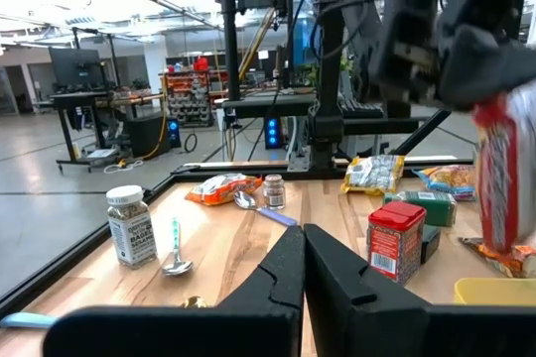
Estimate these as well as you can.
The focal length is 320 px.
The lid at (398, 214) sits 37.0 centimetres from the camera.
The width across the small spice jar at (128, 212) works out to 5.3 centimetres.
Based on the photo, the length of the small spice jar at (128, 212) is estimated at 11.4 centimetres.
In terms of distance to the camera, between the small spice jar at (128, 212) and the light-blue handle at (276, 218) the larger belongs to the light-blue handle.
